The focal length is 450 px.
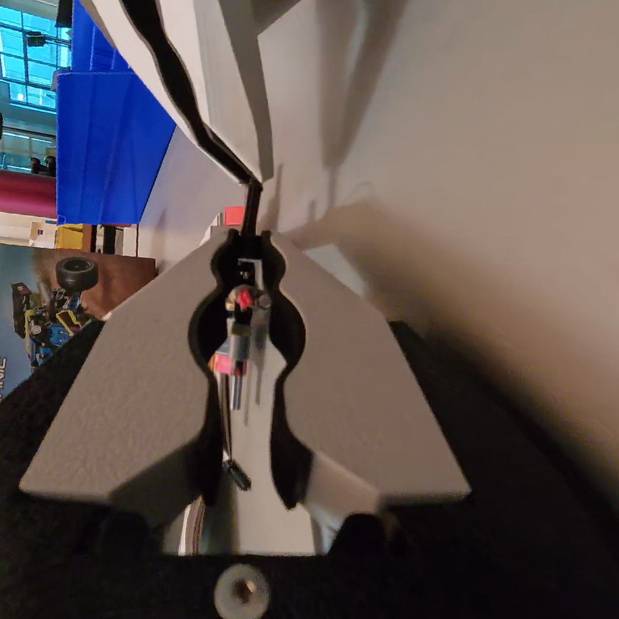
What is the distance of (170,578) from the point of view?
0.051m

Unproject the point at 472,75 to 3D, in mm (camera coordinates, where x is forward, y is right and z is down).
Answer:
(106, 35, -53)

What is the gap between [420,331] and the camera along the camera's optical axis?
11.6cm

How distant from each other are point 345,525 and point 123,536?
2.9 centimetres

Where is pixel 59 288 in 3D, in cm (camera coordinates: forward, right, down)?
(37.6, -22.6, -1.9)

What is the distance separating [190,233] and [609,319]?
0.933 ft

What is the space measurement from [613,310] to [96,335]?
9.1 cm

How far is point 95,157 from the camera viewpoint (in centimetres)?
41.8

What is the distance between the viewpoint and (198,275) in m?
0.108

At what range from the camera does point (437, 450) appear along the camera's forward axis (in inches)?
2.96

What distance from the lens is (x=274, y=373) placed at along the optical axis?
0.186 m

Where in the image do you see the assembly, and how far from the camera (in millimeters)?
(239, 328), 183 millimeters

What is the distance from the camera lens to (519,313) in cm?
9.4

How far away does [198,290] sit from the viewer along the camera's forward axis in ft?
0.337
